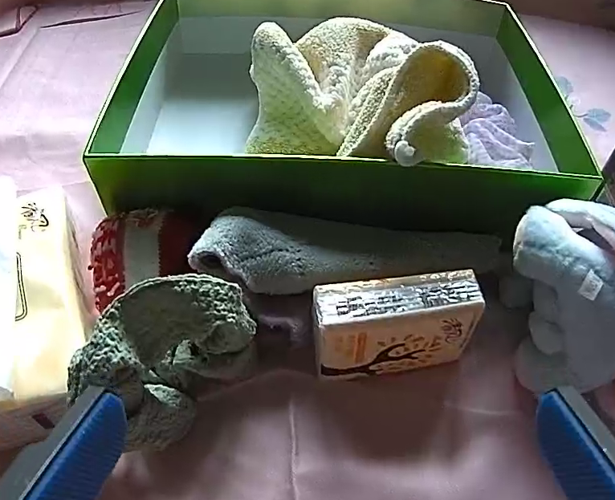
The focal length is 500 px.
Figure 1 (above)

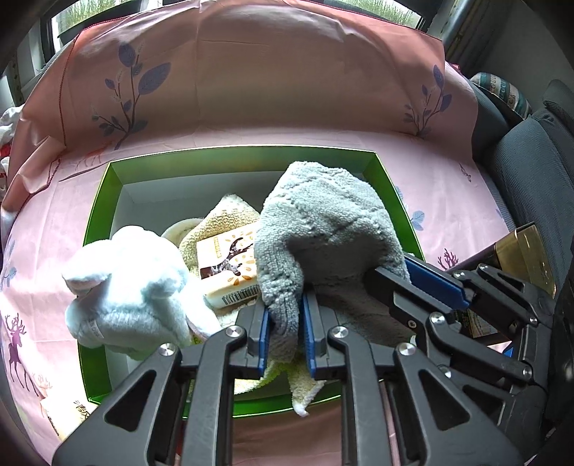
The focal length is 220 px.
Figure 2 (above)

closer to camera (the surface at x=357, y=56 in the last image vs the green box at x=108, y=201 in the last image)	the green box at x=108, y=201 in the last image
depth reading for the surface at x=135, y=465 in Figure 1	20.4 centimetres
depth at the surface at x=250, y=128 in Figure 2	31.0 centimetres
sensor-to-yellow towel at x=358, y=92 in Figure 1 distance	26.7 centimetres
